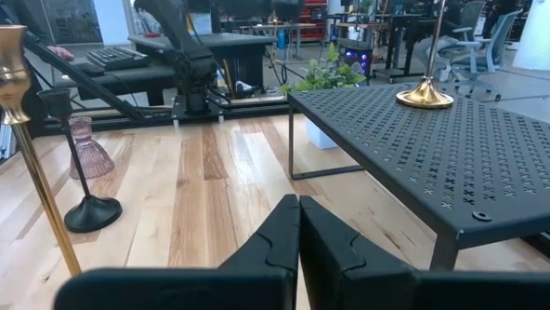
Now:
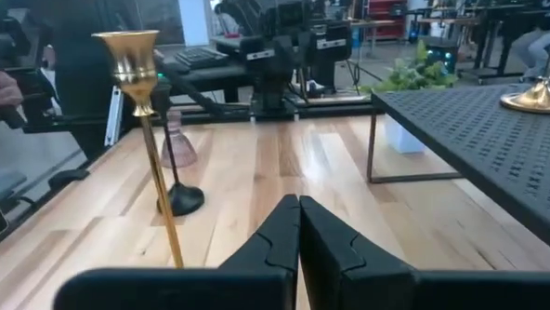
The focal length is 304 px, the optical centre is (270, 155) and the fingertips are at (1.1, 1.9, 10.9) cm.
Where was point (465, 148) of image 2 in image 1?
[366, 141]
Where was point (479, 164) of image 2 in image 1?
[376, 156]
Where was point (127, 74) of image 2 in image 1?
out of view
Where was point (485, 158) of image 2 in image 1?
[381, 150]
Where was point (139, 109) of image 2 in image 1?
[9, 116]
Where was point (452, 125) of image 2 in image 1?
[356, 120]
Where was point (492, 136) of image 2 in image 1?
[388, 129]
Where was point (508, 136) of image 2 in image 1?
[400, 129]
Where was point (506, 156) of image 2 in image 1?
[398, 147]
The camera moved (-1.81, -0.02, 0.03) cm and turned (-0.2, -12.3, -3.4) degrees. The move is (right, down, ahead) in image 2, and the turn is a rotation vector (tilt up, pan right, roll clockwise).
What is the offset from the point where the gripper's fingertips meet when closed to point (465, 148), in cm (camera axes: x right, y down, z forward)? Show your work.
In image 1: (366, 141)
Lens distortion: small, but the parallax is too slight for a reliable depth
Depth ≈ 23.6 cm
Right of the camera ≈ 15.4 cm
Down from the camera ≈ -0.6 cm
Offset = (right, down, depth) - fingertips = (15.4, -0.6, 23.6) - (1.1, 1.9, 10.9) = (14.3, -2.5, 12.7) cm
Between the fingers? no
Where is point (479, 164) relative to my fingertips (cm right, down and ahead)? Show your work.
In image 1: (376, 156)
Lens distortion: small, but the parallax is too slight for a reliable depth
Depth ≈ 21.1 cm
Right of the camera ≈ 14.7 cm
Down from the camera ≈ 0.6 cm
Offset = (right, down, depth) - fingertips = (14.7, 0.6, 21.1) - (1.1, 1.9, 10.9) = (13.6, -1.3, 10.2) cm
Between the fingers? no
